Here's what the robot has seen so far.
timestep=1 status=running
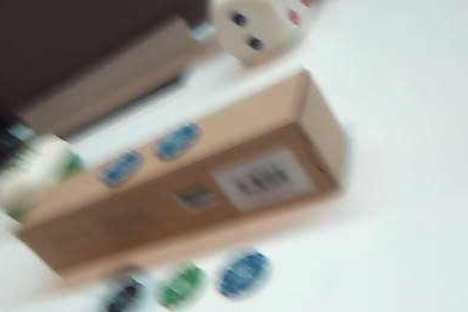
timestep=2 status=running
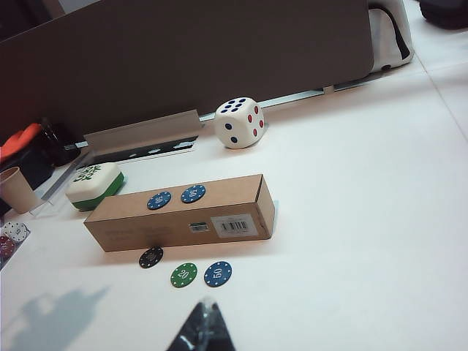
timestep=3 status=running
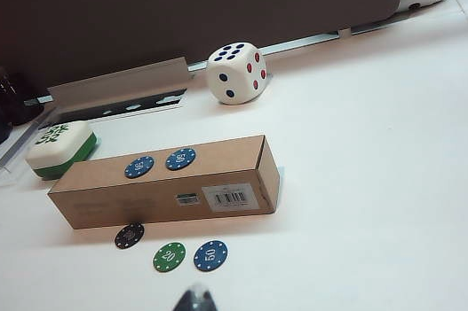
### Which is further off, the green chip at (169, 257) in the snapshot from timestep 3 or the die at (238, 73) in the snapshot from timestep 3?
die

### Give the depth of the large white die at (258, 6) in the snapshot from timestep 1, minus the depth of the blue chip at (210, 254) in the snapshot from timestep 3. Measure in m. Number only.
0.120

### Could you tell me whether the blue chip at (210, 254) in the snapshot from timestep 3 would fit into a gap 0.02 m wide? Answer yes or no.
No

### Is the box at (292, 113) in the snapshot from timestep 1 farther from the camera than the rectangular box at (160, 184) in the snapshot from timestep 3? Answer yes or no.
No

